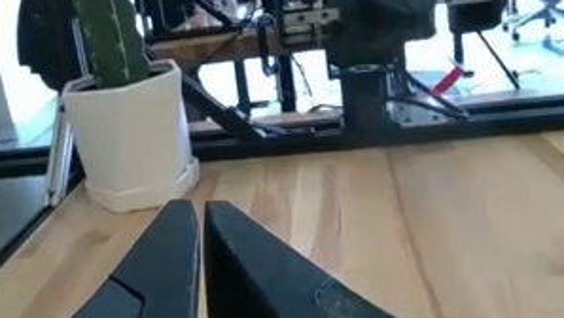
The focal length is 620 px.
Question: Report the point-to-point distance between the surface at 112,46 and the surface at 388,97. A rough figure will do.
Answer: ~33 cm

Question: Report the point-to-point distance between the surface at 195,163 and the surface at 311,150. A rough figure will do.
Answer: ~15 cm

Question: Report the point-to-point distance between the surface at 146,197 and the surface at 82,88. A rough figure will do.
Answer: ~15 cm

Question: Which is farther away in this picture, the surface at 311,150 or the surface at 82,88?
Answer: the surface at 311,150

